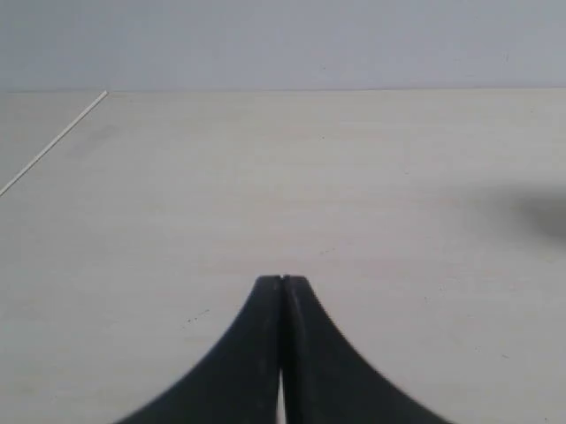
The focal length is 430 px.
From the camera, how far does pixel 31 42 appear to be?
0.662 m

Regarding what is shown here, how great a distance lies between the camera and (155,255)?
0.389 meters

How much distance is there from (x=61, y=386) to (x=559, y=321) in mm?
345

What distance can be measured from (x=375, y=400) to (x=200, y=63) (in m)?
0.646

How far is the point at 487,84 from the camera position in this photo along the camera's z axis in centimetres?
63.2

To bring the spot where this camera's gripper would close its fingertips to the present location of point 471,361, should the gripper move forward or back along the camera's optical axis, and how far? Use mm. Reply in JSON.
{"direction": "forward", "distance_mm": 170}

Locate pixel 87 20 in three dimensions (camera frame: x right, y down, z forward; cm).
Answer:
(-27.8, -24.6, 63.1)

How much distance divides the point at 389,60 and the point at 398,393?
0.613 m

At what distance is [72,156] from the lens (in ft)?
1.782

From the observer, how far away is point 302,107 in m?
0.621

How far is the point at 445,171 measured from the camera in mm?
469

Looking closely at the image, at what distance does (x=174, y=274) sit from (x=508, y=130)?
0.427 meters

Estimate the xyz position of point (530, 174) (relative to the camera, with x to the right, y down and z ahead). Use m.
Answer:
(0.258, -0.019, 0.456)

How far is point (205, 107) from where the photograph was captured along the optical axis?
2.102 ft

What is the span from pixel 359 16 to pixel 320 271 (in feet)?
1.266

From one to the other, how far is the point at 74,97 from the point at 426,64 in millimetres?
538

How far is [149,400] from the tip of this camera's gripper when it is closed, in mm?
209

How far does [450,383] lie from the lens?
0.913 ft

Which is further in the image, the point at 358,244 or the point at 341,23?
the point at 341,23

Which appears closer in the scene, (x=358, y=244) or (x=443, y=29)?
(x=358, y=244)

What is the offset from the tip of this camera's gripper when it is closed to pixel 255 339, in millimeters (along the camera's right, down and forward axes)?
(-7, -4, -37)

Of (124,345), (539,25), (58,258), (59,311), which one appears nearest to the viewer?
(124,345)

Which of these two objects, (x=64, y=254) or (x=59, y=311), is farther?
(x=64, y=254)

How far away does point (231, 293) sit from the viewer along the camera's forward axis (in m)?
0.347

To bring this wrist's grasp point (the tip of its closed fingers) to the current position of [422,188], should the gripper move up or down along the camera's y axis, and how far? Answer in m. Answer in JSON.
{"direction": "up", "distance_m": 0.036}

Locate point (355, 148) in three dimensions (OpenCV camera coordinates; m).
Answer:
(0.088, -0.052, 0.520)

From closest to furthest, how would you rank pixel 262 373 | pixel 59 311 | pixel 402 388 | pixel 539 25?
pixel 262 373
pixel 402 388
pixel 59 311
pixel 539 25
